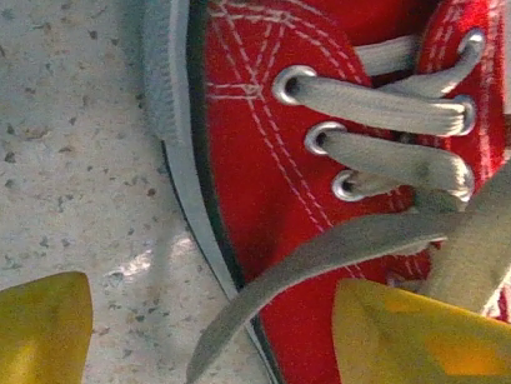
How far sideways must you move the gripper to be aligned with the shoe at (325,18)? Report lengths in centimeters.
2.2 to the right

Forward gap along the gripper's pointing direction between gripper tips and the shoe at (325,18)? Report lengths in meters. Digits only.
0.028

